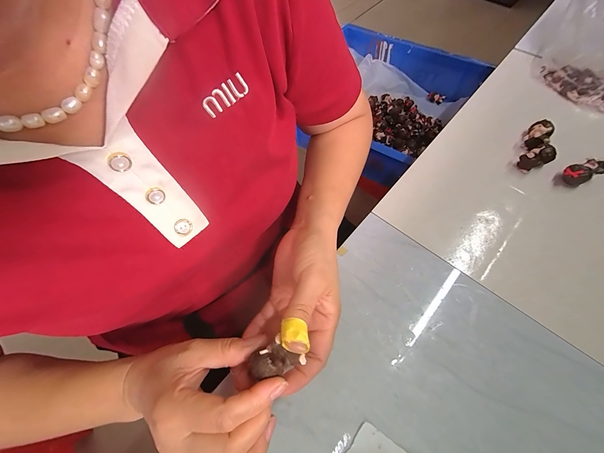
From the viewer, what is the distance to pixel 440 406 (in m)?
0.23

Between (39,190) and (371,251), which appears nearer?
(39,190)

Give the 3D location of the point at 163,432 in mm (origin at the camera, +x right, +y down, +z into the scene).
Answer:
(-88, 130, 168)

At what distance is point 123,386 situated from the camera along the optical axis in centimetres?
21.6

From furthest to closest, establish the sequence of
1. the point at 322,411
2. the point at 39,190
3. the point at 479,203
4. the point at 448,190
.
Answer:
1. the point at 448,190
2. the point at 479,203
3. the point at 322,411
4. the point at 39,190

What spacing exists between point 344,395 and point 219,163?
0.747 ft

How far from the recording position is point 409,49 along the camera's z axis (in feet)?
2.50

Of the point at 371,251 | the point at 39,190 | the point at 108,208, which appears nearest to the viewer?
the point at 39,190

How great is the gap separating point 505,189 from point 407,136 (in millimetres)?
272

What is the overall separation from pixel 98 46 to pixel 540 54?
601 mm

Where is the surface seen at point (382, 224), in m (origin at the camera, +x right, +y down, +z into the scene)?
(0.095, -0.002, 0.311)

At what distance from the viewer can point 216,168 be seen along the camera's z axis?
7.77 inches

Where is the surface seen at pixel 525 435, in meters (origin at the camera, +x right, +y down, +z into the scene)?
(0.186, 0.174, 0.220)

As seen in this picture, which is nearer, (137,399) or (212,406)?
(212,406)

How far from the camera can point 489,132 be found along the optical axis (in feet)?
1.73

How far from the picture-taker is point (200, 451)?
0.547 ft

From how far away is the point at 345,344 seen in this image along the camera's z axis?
258mm

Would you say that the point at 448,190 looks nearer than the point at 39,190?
No

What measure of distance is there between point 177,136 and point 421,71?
0.82 metres

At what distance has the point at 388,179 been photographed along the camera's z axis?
625 mm

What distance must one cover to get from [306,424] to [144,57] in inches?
11.29

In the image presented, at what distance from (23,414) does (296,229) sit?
0.27 meters

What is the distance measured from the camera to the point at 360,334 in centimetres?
26.1
